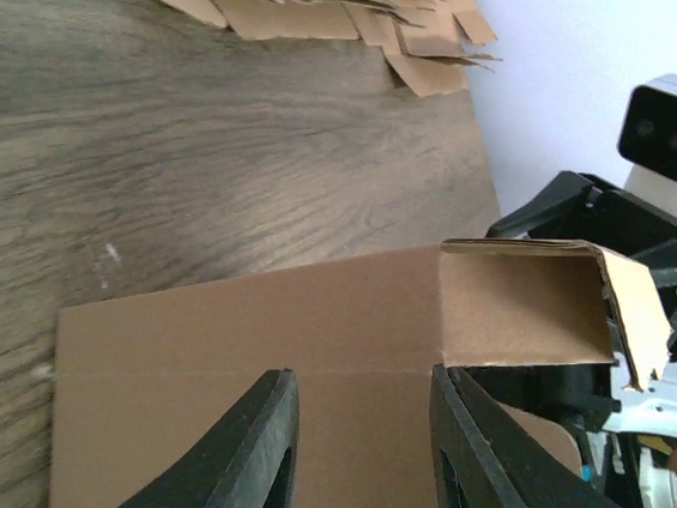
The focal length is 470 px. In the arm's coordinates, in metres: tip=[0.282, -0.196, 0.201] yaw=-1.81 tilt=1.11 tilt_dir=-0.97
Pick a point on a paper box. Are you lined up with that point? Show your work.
Paper box: pixel (153, 367)
Where the gripper would land, going straight down: (16, 381)
Offset right in the image ≈ 0.017 m
Offset up in the image ≈ 0.006 m
Image right, in the arm's axes = (cos(yaw), sin(yaw)) = (cos(-1.81), sin(-1.81)) = (-0.237, -0.972)
Image up, in the arm's axes = (-sin(yaw), cos(yaw)) = (0.972, -0.237)
Move = offset right × image right + offset up × image up = 0.017 × (-0.237, -0.972) + 0.006 × (0.972, -0.237) = (0.002, -0.018) m
New position = tip + move = (0.282, -0.196) + (0.002, -0.018) = (0.284, -0.214) m
Distance to move = √(0.002² + (-0.018)²) = 0.018 m
Lined up (within 0.02 m)? 0.018 < 0.02, so yes
